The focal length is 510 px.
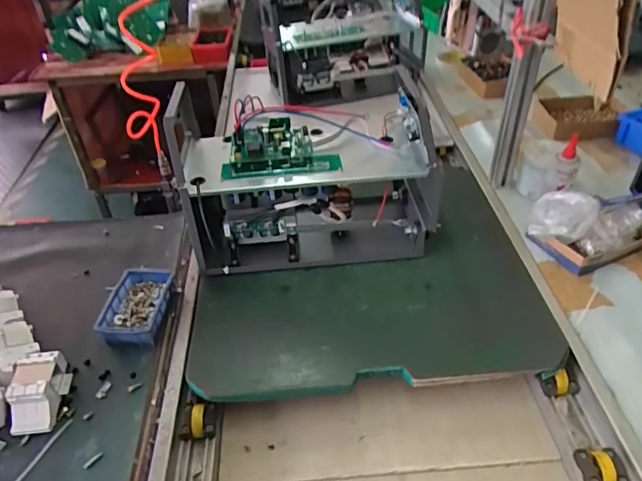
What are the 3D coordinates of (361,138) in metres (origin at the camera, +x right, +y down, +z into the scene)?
(0.076, -0.192, 0.960)

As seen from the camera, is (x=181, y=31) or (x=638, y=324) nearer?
(x=638, y=324)

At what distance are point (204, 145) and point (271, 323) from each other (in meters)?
0.376

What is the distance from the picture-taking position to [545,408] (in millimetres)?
783

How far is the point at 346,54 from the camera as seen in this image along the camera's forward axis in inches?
59.49

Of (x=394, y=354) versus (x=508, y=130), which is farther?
(x=508, y=130)

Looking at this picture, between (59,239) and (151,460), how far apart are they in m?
0.568

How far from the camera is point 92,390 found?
2.557ft

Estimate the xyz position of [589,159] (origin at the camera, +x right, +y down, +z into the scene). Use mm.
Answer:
(624, -188, 1202)

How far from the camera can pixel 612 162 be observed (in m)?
1.278

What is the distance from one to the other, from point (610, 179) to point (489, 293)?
55.8 centimetres

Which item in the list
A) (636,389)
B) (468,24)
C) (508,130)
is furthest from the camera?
(468,24)

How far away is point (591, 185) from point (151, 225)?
101.2 cm

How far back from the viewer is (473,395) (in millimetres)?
809

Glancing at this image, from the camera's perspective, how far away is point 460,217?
1.020 metres

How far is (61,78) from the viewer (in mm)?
1694

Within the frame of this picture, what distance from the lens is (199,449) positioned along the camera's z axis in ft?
2.516

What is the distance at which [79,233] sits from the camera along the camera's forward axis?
1064mm

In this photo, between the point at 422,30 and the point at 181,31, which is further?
the point at 181,31

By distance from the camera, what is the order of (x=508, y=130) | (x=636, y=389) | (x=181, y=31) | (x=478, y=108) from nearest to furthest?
(x=636, y=389), (x=508, y=130), (x=478, y=108), (x=181, y=31)

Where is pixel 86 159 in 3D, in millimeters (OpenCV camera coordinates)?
(-900, -312, 1946)

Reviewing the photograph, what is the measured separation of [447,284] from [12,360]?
0.708 meters

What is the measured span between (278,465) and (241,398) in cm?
11.6
